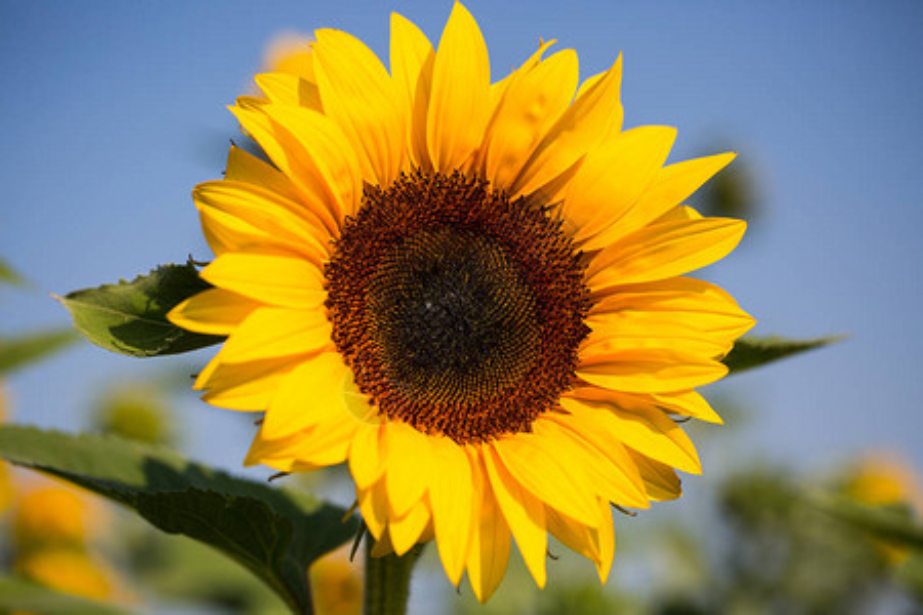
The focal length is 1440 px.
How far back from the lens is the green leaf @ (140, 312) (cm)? Approximately 41.6 cm.
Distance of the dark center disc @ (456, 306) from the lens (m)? Approximately 0.481 m.
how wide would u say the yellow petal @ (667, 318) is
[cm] Approximately 2.1 cm.
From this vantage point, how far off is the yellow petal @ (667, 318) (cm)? Approximately 45.6 cm.
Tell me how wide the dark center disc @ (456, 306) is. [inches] Approximately 3.3 in.
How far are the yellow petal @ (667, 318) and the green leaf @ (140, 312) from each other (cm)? Approximately 16.3 cm.
